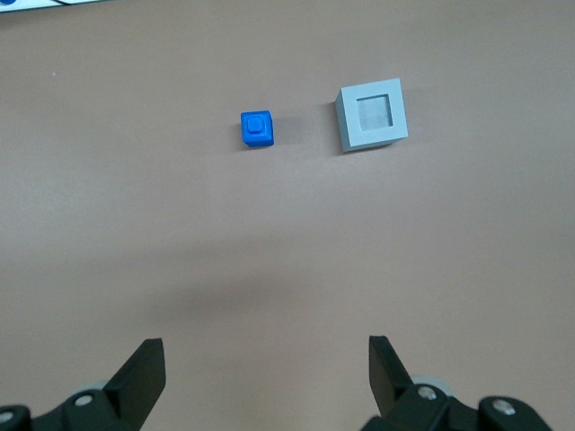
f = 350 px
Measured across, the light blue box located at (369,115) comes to 0.102 m.
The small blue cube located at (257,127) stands 0.070 m high.
